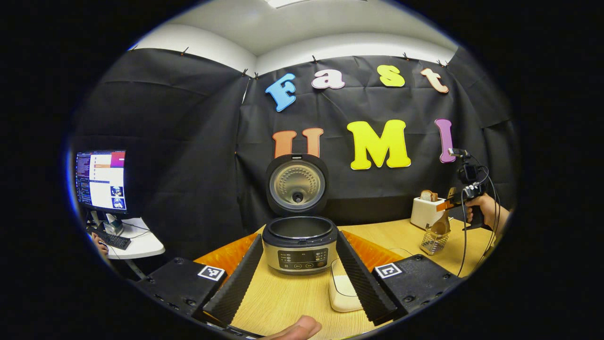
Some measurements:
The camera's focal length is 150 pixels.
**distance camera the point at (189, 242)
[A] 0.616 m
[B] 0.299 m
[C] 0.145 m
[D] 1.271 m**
[A]

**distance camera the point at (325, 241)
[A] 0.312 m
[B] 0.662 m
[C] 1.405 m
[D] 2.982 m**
[A]

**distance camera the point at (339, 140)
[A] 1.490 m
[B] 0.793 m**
[B]

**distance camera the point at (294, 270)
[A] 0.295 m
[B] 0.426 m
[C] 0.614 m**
[A]

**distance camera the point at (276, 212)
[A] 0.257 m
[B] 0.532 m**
[B]

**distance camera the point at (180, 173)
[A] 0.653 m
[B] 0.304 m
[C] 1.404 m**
[A]

